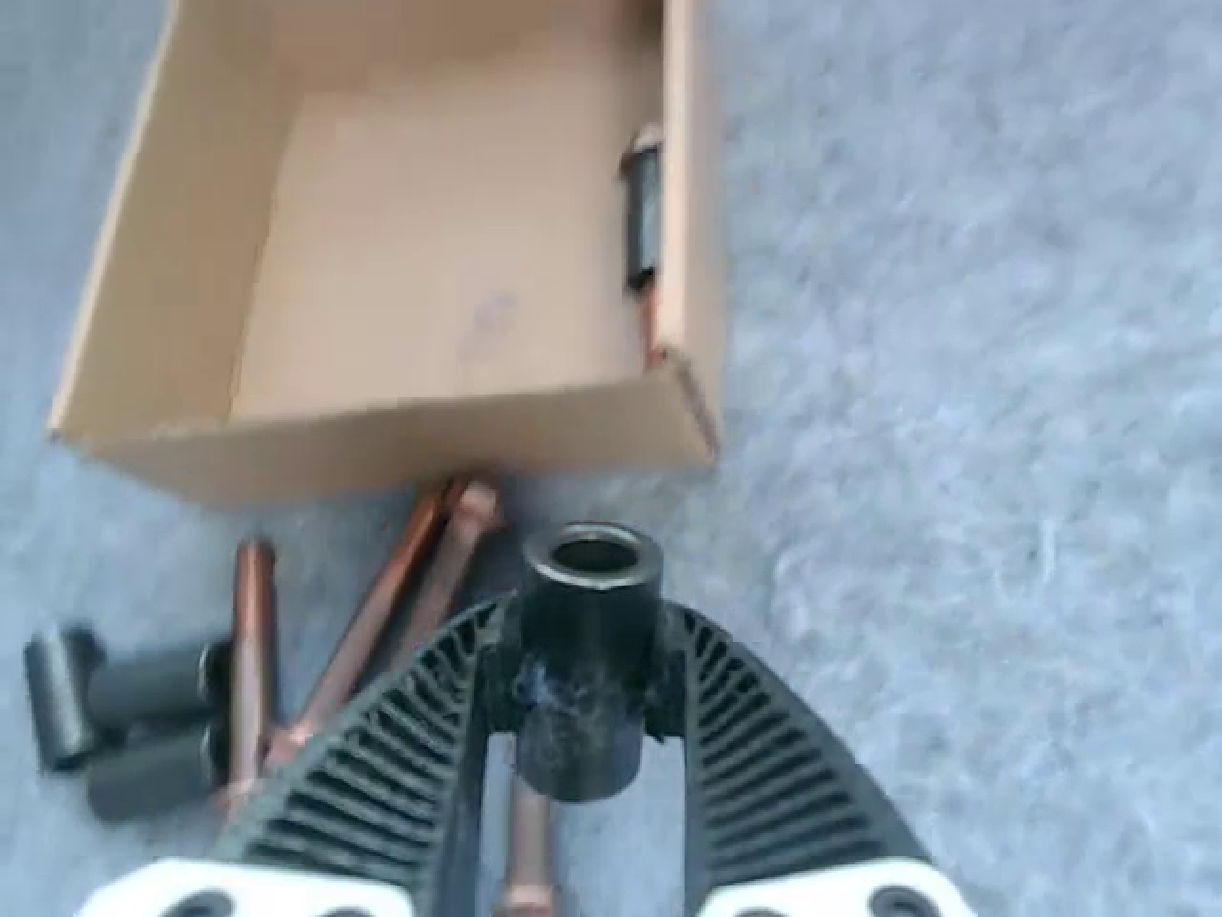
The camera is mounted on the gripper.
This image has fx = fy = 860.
Input: A puck slides from the copper bolt at (337, 682) horizontally toward the right border of the image. Will it go over the image's central vertical line?
(A) yes
(B) no
Output: (A) yes
Input: Which way should a virtual pan shift the view, right or left, so that the copper bolt at (337, 682) drifts toward the edge?
(A) left
(B) right
Output: (B) right
